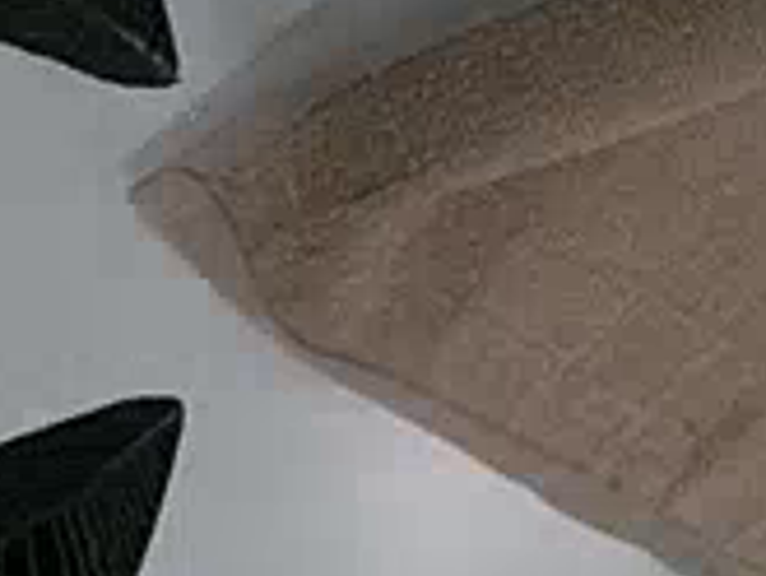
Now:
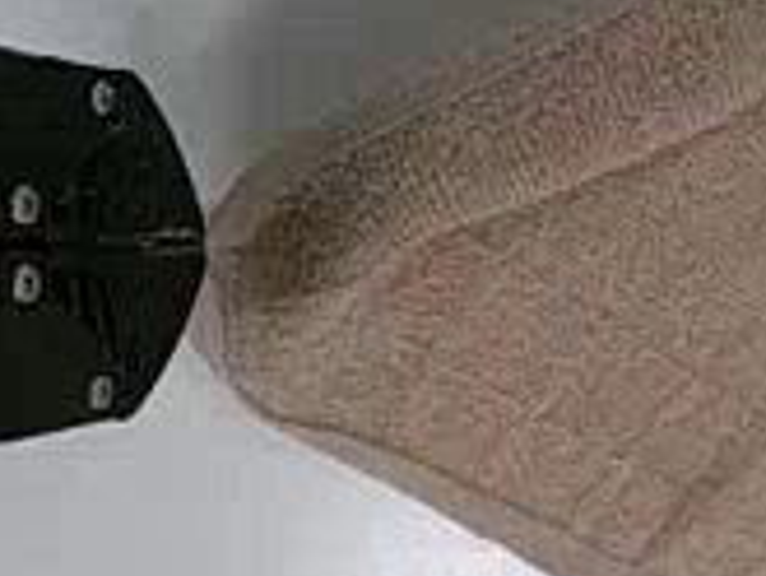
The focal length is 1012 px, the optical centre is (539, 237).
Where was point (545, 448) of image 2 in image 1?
[567, 400]
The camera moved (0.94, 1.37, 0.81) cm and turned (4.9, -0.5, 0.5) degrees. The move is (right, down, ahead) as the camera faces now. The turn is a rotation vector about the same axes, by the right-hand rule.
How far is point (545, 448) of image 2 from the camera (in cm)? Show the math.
Same point in image 1: (567, 400)
Lens distortion: small
Without the rotation = (567, 400) rotated by (-4.9, 0.5, -0.5) degrees = (578, 490)
Disparity in y = 490 - 448 = 42 px
Pixels from centre = 490 - 237 = 253 px
Depth = (focal length * move down - pixels from centre * move ahead) / disparity = (1012 * 1.37 - 253 * 0.81) / 42 = (1386.44 - 204.93) / 42 = 1181.51 / 42 = 28.1 cm
